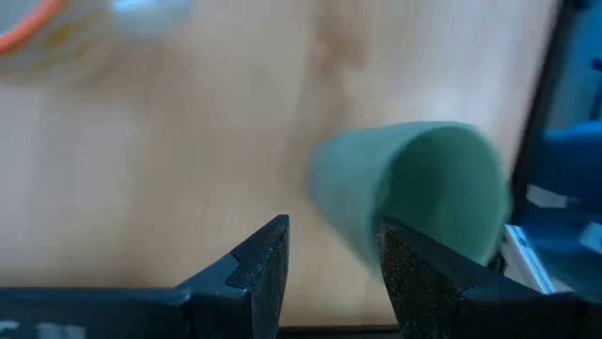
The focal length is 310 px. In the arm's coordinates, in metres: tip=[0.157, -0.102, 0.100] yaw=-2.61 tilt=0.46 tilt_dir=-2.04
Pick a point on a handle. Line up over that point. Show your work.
Handle: at (147, 17)
Where the gripper would land: (258, 185)
Offset right in the picture ≈ -0.064 m
Offset up in the picture ≈ 0.100 m
Picture right, in the arm's axes = (cos(yaw), sin(yaw)) = (cos(-2.61), sin(-2.61)) = (-0.862, -0.507)
Picture up, in the arm's axes = (-sin(yaw), cos(yaw)) = (0.507, -0.862)
Move = offset right · picture right + offset up · picture up = -0.064 · (-0.862, -0.507) + 0.100 · (0.507, -0.862) = (0.106, -0.054) m
Goal = tip + move = (0.157, -0.102) + (0.106, -0.054) = (0.263, -0.156) m
Length of the move = √(0.106² + (-0.054)²) = 0.119 m
Already lined up (within 0.02 m)? 0.119 ≥ 0.02, so no
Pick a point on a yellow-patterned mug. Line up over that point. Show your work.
Yellow-patterned mug: at (59, 33)
Where the gripper would land: (258, 185)
Offset right in the picture ≈ -0.105 m
Offset up in the picture ≈ 0.087 m
Picture right, in the arm's axes = (cos(yaw), sin(yaw)) = (cos(-2.61), sin(-2.61)) = (-0.862, -0.507)
Picture up, in the arm's axes = (-sin(yaw), cos(yaw)) = (0.507, -0.862)
Move = offset right · picture right + offset up · picture up = -0.105 · (-0.862, -0.507) + 0.087 · (0.507, -0.862) = (0.135, -0.022) m
Goal = tip + move = (0.157, -0.102) + (0.135, -0.022) = (0.292, -0.124) m
Length of the move = √(0.135² + (-0.022)²) = 0.137 m
Already lined up (within 0.02 m)? 0.137 ≥ 0.02, so no
